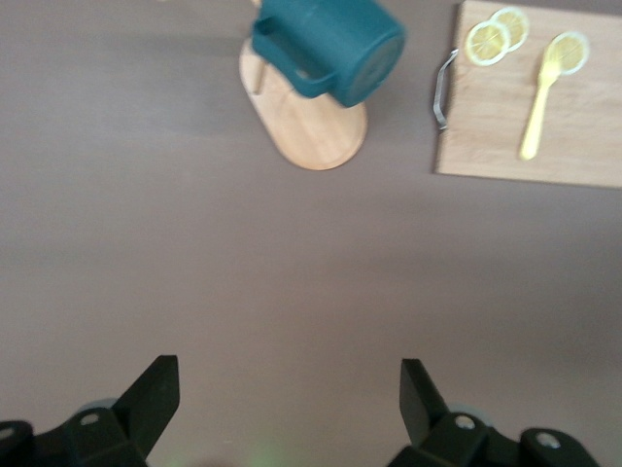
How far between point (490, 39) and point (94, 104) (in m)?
0.563

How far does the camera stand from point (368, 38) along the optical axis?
0.276 metres

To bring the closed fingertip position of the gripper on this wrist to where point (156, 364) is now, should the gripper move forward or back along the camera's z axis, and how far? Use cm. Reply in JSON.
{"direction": "back", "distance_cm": 2.6}

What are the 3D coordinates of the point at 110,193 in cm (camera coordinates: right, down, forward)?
(-30.0, -6.6, 55.2)

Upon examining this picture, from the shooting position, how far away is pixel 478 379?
66.5 centimetres

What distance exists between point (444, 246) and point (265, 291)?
0.972 ft

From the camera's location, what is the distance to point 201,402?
25.08 inches

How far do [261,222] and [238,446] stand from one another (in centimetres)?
40.3

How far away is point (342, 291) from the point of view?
611 millimetres

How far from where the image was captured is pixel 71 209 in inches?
21.79

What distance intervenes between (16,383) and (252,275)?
1.392 feet

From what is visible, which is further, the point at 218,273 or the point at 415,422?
the point at 218,273

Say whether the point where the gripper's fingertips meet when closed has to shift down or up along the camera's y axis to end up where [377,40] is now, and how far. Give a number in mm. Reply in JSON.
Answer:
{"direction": "up", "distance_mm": 208}

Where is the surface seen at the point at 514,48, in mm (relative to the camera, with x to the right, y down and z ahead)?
(285, -269, 531)

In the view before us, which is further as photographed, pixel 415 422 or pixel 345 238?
pixel 345 238

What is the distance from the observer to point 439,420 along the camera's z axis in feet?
0.368

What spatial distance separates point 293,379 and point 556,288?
0.474 metres

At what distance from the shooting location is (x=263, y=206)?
1.879ft

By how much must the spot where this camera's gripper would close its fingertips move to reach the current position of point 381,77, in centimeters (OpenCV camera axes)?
(7.0, -20.5, 17.0)

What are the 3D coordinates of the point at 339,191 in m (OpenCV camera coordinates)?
(0.039, -0.071, 0.576)

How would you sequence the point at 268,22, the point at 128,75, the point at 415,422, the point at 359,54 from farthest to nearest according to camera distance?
the point at 128,75 → the point at 268,22 → the point at 359,54 → the point at 415,422

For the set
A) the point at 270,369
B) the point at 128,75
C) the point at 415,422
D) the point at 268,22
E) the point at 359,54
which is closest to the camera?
the point at 415,422

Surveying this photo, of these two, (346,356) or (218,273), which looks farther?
(346,356)

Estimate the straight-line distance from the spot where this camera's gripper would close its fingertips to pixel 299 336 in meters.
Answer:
0.470

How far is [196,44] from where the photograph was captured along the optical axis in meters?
0.518

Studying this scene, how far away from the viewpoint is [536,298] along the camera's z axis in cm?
63.8

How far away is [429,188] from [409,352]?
28.0cm
